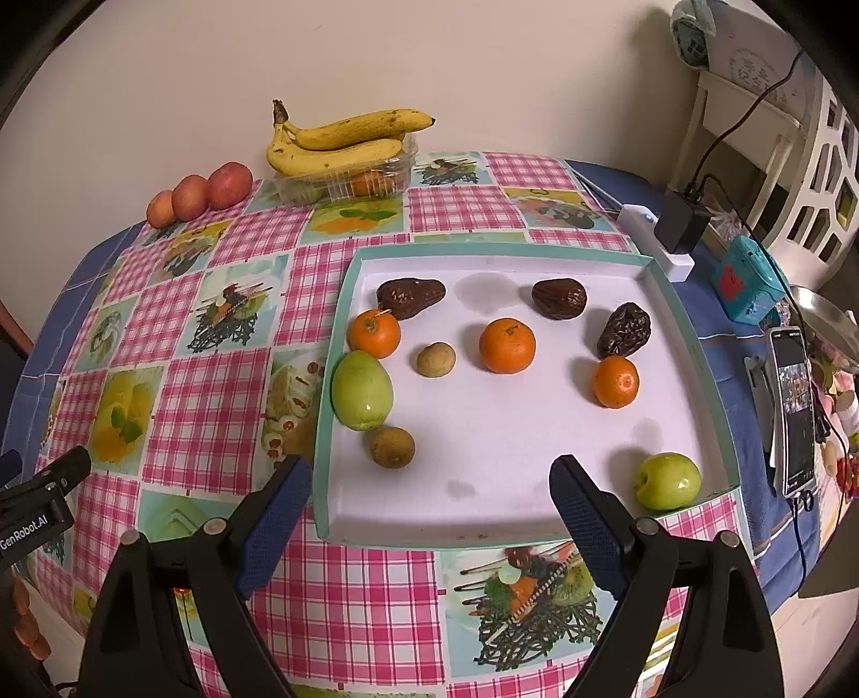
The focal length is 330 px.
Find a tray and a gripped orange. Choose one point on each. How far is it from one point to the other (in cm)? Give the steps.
Tray: at (490, 435), depth ≈ 21.1 cm
Gripped orange: at (374, 333), depth ≈ 22.3 cm
Difference in the image plane ≈ 10.3 cm
Depth difference = 22.3 − 21.1 = 1.2 cm
Total distance = √(difference in the image plane² + depth difference²) = √(10.3² + 1.2²) = 10.4 cm
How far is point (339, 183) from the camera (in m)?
0.34
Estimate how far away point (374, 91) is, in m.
0.36
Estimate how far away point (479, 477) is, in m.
0.20
